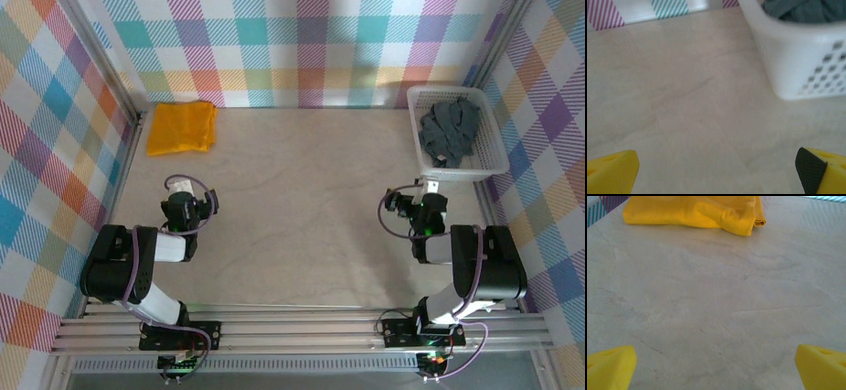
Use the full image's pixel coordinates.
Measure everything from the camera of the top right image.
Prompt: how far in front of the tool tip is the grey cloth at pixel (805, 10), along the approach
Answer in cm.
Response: 19.4

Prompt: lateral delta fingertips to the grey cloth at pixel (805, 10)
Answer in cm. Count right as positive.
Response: 13.0

